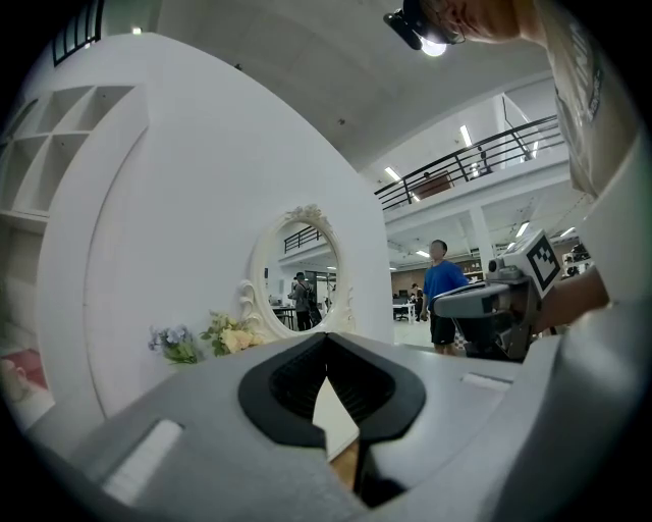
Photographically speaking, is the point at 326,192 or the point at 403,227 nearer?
the point at 326,192

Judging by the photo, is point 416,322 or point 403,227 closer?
point 403,227

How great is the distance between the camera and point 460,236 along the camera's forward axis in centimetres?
307.9

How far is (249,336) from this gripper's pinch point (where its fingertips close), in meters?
0.505

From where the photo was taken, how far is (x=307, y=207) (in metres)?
0.843

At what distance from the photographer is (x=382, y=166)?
395.7 cm

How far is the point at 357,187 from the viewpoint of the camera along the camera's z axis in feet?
4.362

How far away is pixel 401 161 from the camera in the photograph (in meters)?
3.636

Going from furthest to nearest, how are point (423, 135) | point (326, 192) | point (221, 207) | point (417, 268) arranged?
point (417, 268) > point (423, 135) > point (326, 192) > point (221, 207)

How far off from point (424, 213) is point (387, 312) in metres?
2.329

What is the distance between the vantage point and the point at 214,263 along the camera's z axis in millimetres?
549

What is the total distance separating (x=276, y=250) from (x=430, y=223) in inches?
119.95

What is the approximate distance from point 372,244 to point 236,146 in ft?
3.853

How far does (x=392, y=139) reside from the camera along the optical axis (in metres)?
3.045

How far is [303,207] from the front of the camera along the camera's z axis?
842 mm

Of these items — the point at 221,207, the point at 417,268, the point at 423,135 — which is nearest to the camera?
the point at 221,207

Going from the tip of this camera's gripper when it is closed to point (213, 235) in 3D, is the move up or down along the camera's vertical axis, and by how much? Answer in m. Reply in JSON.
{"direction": "up", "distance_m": 0.149}

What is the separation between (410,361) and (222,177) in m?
0.885

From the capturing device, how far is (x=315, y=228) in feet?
2.974

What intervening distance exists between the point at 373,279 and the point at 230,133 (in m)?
1.375

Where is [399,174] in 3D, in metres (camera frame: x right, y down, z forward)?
(2.339, -2.549, 4.109)

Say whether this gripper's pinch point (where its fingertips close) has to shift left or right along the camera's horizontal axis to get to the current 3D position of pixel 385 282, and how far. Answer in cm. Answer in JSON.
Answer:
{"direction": "right", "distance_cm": 52.5}

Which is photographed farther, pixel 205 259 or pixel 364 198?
pixel 364 198

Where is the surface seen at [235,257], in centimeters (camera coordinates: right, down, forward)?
(-37.8, 0.0, 60.7)

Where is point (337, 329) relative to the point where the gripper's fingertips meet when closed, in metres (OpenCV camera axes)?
(0.072, 0.364, 0.724)

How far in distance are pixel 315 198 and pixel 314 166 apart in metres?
0.284

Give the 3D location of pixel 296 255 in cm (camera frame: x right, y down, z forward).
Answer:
(-14.4, -1.1, 81.0)
